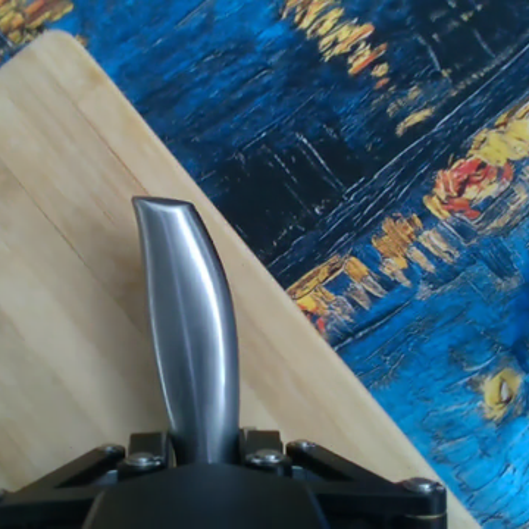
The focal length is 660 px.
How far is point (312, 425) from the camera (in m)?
0.285
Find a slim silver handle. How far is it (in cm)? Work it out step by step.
Location: (188, 288)
Endpoints: (151, 334), (234, 322)
Size in pixels = √((234 - 151)² + (334 - 322)²) = 84 px
Actual size ≈ 2.1 cm
Depth = focal length · actual size / size in pixels = 660 · 2.1 / 84 = 16.5 cm
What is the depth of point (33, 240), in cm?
28.4
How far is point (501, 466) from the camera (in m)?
0.295
